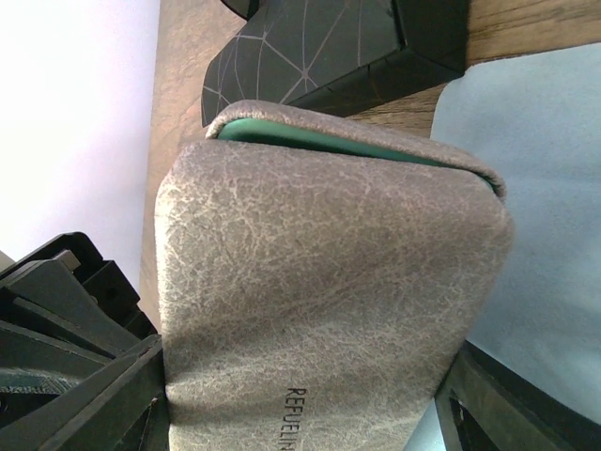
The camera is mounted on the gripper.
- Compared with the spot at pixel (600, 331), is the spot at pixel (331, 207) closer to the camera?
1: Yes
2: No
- 1
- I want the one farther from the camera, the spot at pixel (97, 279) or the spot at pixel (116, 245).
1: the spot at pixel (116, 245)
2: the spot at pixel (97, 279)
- 1
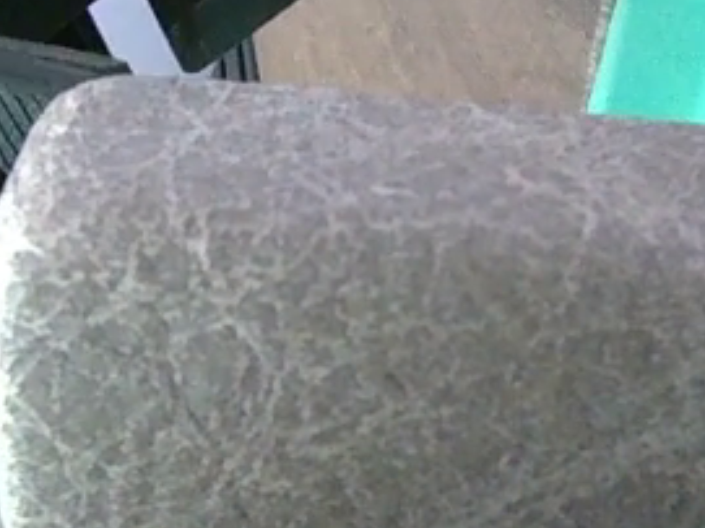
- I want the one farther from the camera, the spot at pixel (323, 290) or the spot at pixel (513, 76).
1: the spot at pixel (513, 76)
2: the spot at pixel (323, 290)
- 1
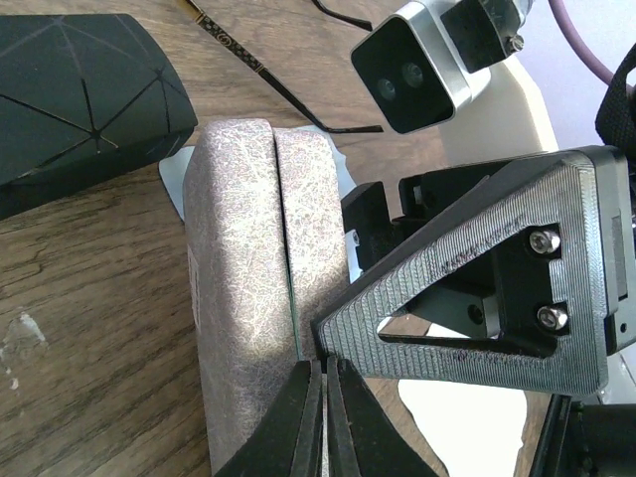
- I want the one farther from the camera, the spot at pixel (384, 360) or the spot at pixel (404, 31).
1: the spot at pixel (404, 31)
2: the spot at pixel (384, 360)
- 1
